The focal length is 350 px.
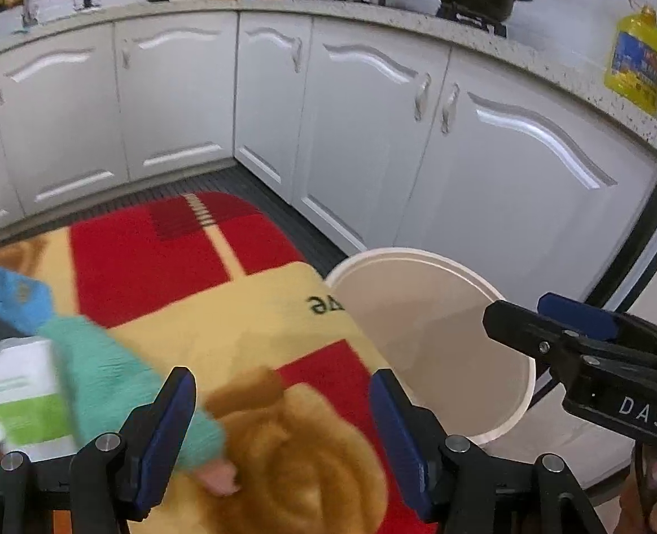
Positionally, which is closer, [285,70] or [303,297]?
[303,297]

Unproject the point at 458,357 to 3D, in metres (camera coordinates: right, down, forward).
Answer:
(0.196, 0.130, 0.481)

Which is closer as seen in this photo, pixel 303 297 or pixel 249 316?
pixel 249 316

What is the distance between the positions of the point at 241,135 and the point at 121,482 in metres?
1.45

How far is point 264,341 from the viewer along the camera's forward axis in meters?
0.23

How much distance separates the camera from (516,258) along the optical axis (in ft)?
2.03

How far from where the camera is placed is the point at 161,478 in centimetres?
6.9

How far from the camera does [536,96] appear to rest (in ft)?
1.54

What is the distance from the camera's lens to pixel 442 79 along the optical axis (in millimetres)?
604

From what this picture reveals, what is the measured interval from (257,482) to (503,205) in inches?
24.93

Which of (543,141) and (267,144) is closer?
(543,141)

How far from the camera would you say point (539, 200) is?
1.774 feet

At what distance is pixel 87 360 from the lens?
0.473ft

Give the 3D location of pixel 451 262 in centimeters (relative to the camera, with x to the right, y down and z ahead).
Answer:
(16.9, -0.8, 45.4)

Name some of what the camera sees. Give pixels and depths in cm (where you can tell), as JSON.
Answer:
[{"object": "green cloth", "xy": [116, 375], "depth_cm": 14.4}, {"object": "yellow oil bottle", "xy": [636, 58]}, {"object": "white round bin", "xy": [433, 341], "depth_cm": 50.8}]

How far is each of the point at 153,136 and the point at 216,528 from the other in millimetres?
1351

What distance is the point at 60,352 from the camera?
0.450 feet

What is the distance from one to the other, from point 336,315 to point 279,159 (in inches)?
40.40
